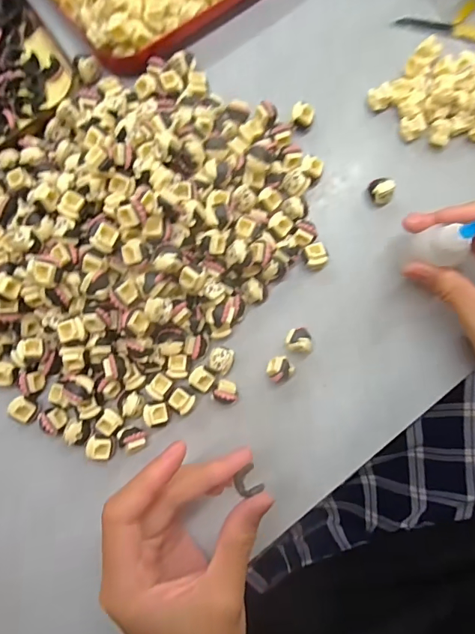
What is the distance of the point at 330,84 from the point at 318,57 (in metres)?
0.021

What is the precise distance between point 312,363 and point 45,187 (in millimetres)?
192

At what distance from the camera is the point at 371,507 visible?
0.435 m

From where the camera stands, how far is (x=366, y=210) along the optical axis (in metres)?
0.296

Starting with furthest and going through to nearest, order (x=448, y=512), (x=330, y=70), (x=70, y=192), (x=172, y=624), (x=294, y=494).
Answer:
(x=448, y=512)
(x=330, y=70)
(x=294, y=494)
(x=70, y=192)
(x=172, y=624)

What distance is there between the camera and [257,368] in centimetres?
28.1

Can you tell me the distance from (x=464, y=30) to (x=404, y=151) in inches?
4.06

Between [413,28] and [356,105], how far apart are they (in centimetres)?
7.7

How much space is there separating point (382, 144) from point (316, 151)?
46 millimetres

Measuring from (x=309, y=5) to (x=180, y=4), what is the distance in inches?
3.59

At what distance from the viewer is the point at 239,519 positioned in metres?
0.205

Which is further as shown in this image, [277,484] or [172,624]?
[277,484]

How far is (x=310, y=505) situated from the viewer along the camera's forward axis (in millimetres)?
271

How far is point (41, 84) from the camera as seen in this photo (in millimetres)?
284

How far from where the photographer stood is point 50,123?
0.274 metres

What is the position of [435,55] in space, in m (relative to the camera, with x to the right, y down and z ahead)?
(0.136, -0.180, 0.296)

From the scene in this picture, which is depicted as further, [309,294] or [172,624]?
[309,294]

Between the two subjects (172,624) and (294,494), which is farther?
(294,494)

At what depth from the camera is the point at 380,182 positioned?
285mm

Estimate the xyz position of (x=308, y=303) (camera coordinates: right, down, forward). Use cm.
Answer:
(4.7, -0.9, 28.5)

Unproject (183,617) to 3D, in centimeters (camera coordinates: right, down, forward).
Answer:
(-2.5, 14.0, 20.0)

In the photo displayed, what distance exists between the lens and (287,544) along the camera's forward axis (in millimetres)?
475

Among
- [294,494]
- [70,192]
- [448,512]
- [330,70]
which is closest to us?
[70,192]
